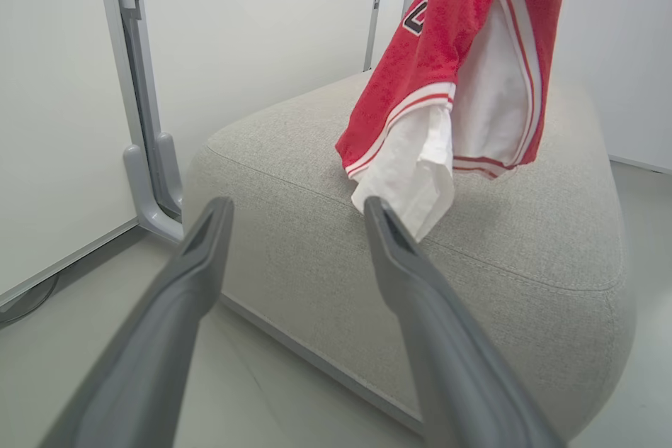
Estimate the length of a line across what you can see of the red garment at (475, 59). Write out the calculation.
True size ≈ 12.3 cm
Edge pixels: (392, 41), (548, 76)
Size in pixels = √((548 − 392)² + (76 − 41)²) = 160 px
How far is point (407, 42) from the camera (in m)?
0.282
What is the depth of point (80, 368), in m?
0.535
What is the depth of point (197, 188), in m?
0.487
